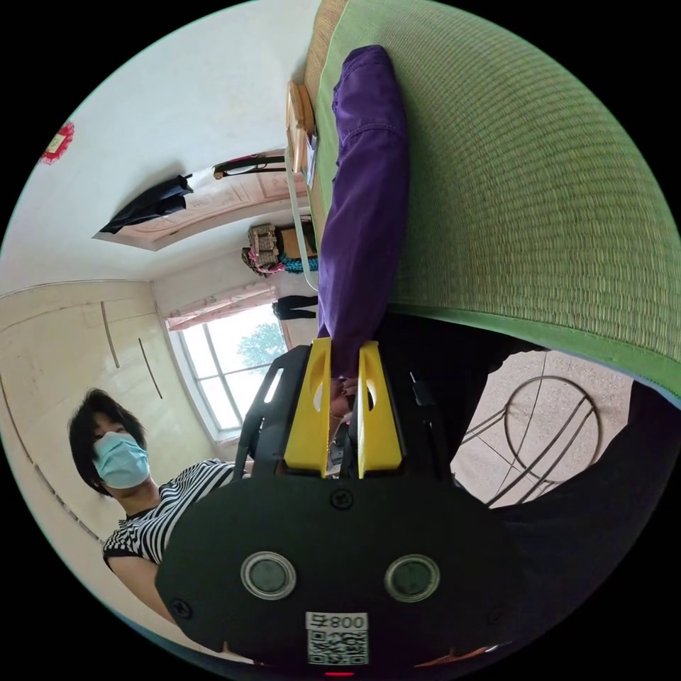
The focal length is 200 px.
[request] Could you tell me how far apart the spot at pixel (197, 281) and the spot at pixel (273, 460) really are? Report lengths in m. Digits only.
[reply] 3.45
[request] I'd like the distance from the camera to the spot at pixel (190, 353). Report lengths in m. Digits only.
[reply] 3.06
[request] depth from camera for the spot at pixel (220, 353)
Report lengths in m. Digits only.
[reply] 3.18
